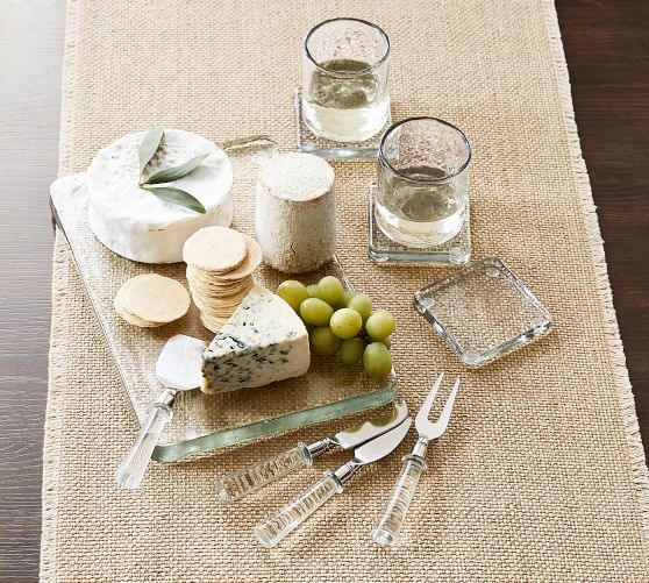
To pick up the clear glass tumbler at (422, 182), how wide is it across?
A) 4 centimetres B) 9 centimetres
B)
From where this photo was taken, how far away is the white rind cheese at (145, 210)?
A) 150 centimetres B) 210 centimetres
A)
What gripper opening do I need for the two-prong cheese fork at (414, 466)?
A) 2 centimetres B) 1 centimetre
A)
Give your best guess for how wide the white rind cheese at (145, 210) is.
A) 14 centimetres B) 10 centimetres
A)
will need to grip the square glass coaster at (483, 312), how wide is it
A) 11 centimetres B) 6 centimetres
A)
the cylindrical goat cheese log, width
A) 16 centimetres B) 8 centimetres C) 33 centimetres D) 68 centimetres
B)
